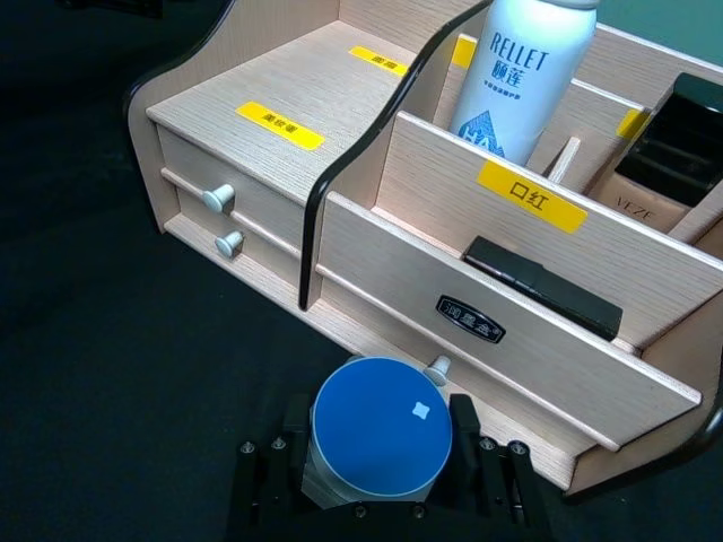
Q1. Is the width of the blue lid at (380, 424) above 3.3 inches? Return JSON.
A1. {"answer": false}

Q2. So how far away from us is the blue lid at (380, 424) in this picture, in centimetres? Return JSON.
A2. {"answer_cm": 14.7}

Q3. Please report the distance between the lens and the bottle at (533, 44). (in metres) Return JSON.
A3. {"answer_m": 0.171}

